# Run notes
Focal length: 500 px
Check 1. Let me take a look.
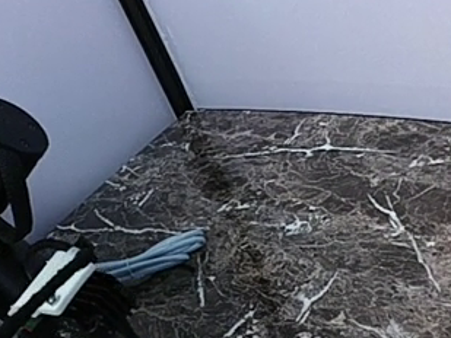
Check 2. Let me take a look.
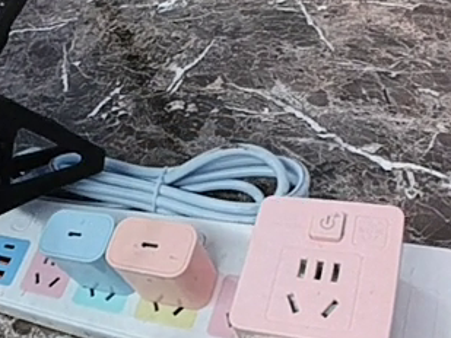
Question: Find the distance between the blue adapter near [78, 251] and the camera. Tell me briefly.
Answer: Depth: 9.0 in.

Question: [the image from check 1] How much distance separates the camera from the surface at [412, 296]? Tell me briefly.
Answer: 16.8 in from the camera.

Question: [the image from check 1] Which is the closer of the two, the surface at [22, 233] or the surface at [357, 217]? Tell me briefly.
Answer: That would be the surface at [22, 233].

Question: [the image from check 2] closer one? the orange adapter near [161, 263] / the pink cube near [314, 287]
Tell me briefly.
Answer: The pink cube is closer to the camera.

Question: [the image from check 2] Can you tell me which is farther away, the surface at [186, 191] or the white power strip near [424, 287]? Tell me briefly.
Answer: The surface at [186, 191], it's more distant.

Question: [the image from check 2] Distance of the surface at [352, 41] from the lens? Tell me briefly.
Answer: Maybe 15.3 in.

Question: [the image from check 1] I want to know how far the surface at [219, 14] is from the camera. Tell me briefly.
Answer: Its depth is about 32.2 in.

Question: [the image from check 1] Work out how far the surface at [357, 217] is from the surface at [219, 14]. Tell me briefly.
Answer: About 17.5 in.

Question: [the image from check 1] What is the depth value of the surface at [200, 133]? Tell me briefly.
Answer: Somewhere near 33.9 in.

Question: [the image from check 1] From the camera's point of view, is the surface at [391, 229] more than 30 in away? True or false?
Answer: False.

